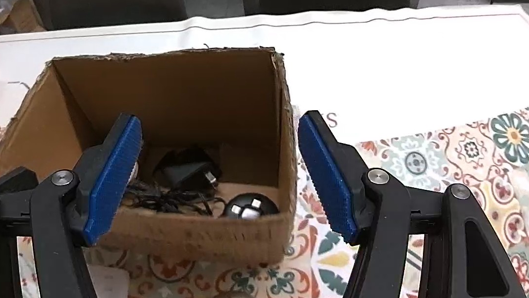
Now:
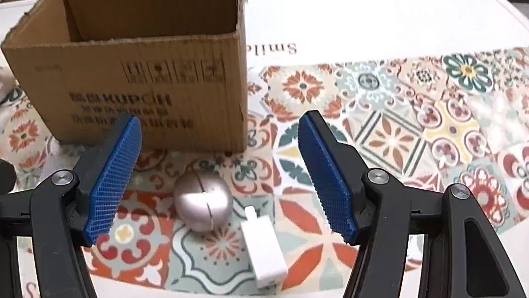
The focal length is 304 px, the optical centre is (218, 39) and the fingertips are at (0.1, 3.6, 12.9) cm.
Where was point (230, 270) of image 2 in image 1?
out of view
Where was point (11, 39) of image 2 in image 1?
[5, 144]
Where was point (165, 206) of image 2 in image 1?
out of view
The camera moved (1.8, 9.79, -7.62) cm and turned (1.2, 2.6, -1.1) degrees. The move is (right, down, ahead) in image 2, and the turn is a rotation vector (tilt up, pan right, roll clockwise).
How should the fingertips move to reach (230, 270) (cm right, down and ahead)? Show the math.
Match in image 1: out of view, so can't triangulate
Estimated depth ≈ 19.7 cm
Right of the camera ≈ 1.0 cm
Down from the camera ≈ 19.1 cm
From the fingertips = (right, down, depth) − fingertips = (1.0, 19.1, 19.7) − (0.1, 3.6, 12.9) = (0.9, 15.5, 6.8) cm
Would closing now pinch that exact spot? no
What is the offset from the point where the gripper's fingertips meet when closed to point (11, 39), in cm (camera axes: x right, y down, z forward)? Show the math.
Match in image 1: (5, 144)
Lens distortion: too large to triangulate
Estimated depth ≈ 25.1 cm
Right of the camera ≈ -20.6 cm
Down from the camera ≈ 0.1 cm
From the fingertips = (right, down, depth) − fingertips = (-20.6, 0.1, 25.1) − (0.1, 3.6, 12.9) = (-20.7, -3.5, 12.2) cm
Would closing now pinch that exact spot? no
